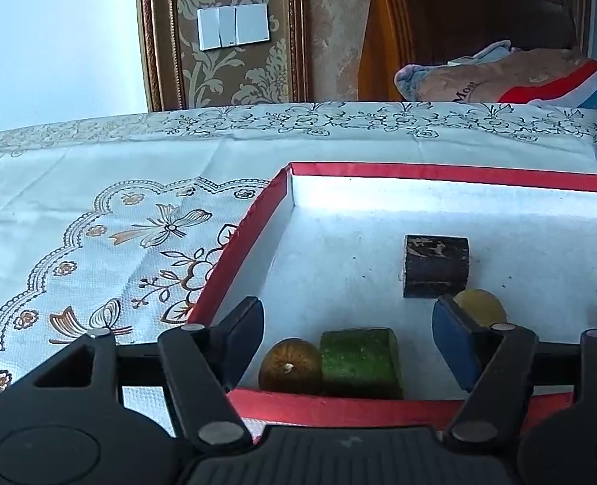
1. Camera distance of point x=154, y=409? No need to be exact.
18 centimetres
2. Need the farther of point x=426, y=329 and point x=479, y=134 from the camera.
point x=479, y=134
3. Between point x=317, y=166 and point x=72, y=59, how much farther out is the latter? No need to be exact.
42 centimetres
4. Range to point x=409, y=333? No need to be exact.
21 centimetres
